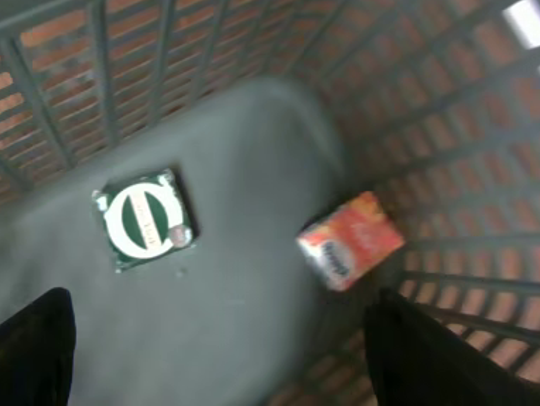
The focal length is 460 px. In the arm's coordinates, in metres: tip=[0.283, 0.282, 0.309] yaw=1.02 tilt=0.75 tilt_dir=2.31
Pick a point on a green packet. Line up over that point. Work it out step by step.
Green packet: pixel (139, 205)
Spot straight below the gripper: (124, 284)
Error right in the image ≈ 0.006 m
Error up in the image ≈ 0.059 m
Image right, in the arm's axes = (cos(yaw), sin(yaw)) = (cos(1.02), sin(1.02)) = (0.523, 0.852)
Image up, in the arm's axes = (-sin(yaw), cos(yaw)) = (-0.852, 0.523)
Move = error right · image right + error up · image up = 0.006 · (0.523, 0.852) + 0.059 · (-0.852, 0.523) = (-0.047, 0.036) m
Goal = tip + move = (0.283, 0.282) + (-0.047, 0.036) = (0.236, 0.318) m
Distance to move = √((-0.047)² + 0.036²) = 0.059 m
Already lined up (within 0.02 m)? 0.059 ≥ 0.02, so no
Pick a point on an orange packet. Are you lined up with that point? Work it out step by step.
Orange packet: pixel (352, 241)
Spot straight below the gripper: (124, 284)
Error right in the image ≈ 0.177 m
Error up in the image ≈ 0.035 m
Image right, in the arm's axes = (cos(yaw), sin(yaw)) = (cos(1.02), sin(1.02)) = (0.523, 0.852)
Image up, in the arm's axes = (-sin(yaw), cos(yaw)) = (-0.852, 0.523)
Move = error right · image right + error up · image up = 0.177 · (0.523, 0.852) + 0.035 · (-0.852, 0.523) = (0.063, 0.169) m
Goal = tip + move = (0.283, 0.282) + (0.063, 0.169) = (0.346, 0.451) m
Distance to move = √(0.063² + 0.169²) = 0.180 m
Lined up (within 0.02 m)? 0.180 ≥ 0.02, so no
